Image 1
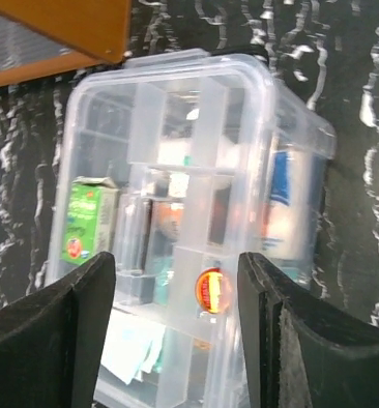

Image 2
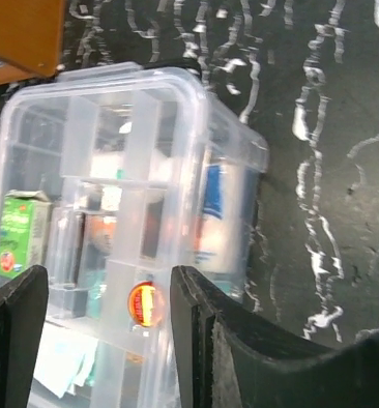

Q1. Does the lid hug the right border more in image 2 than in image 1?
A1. No.

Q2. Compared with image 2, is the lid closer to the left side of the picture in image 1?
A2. No.

